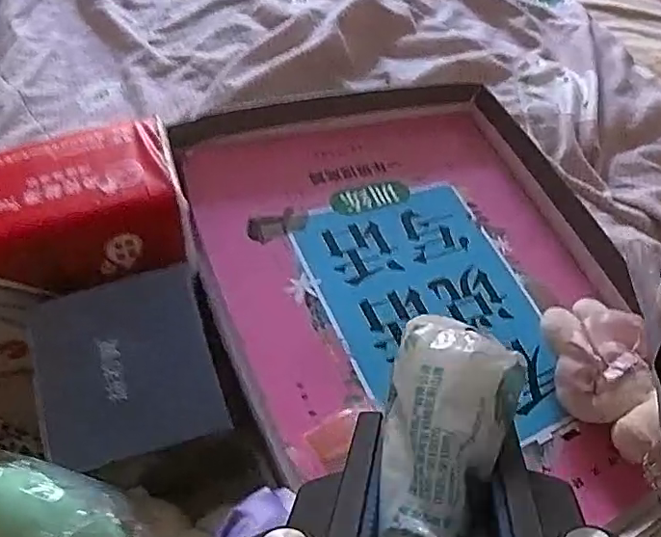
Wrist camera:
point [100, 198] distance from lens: 23cm
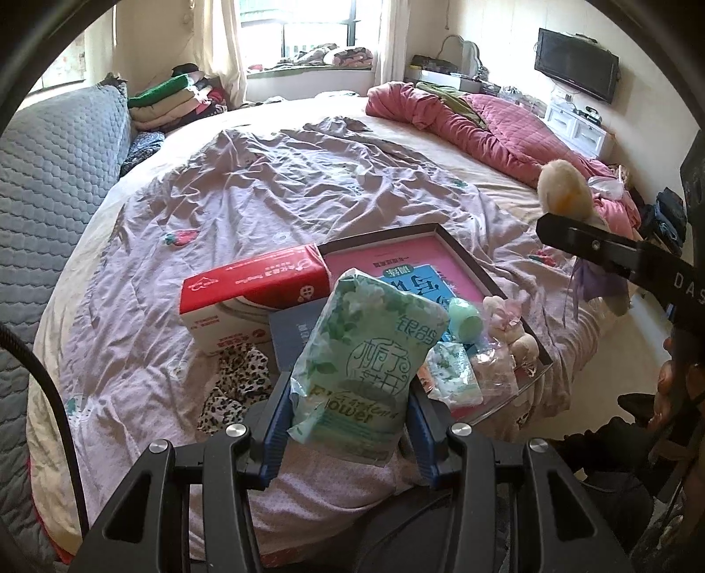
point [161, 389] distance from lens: 27cm
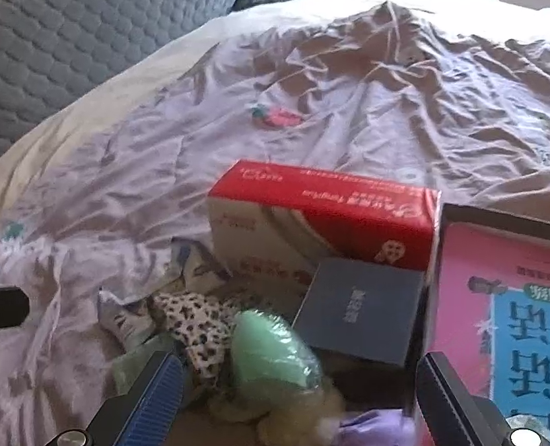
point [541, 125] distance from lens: 54cm
